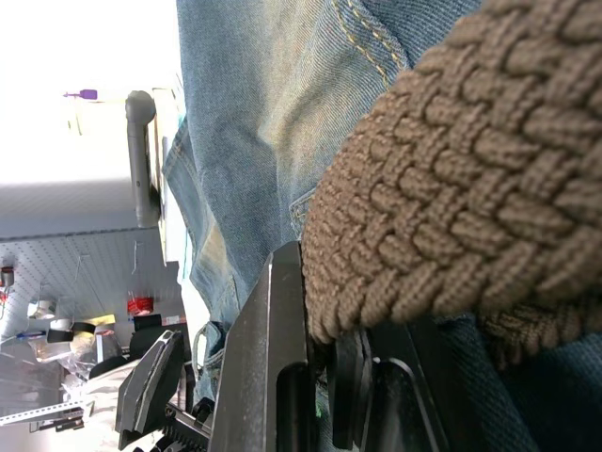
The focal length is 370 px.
Question: What is the distance between the camera and the spot at pixel (201, 75)?
(A) 8.1 in
(B) 17.8 in
Answer: (A) 8.1 in

Question: What is the distance between the camera and the spot at pixel (363, 269)?
(A) 1.5 in
(B) 2.3 in
(C) 0.6 in
(D) 0.9 in
Answer: (B) 2.3 in

Question: What is the distance between the camera and the spot at pixel (51, 253)?
(A) 70.2 in
(B) 39.6 in
(C) 12.6 in
(D) 22.3 in
Answer: (B) 39.6 in

Question: What is the distance between the camera and the spot at pixel (51, 144)?
(A) 18.3 in
(B) 33.6 in
Answer: (B) 33.6 in

Question: What is the distance between the camera and the spot at pixel (320, 202)?
(A) 2.9 in
(B) 5.3 in
(C) 1.5 in
(D) 9.8 in
Answer: (A) 2.9 in

Question: What is the distance between the camera and the spot at pixel (192, 111)?
(A) 8.0 in
(B) 5.4 in
Answer: (A) 8.0 in

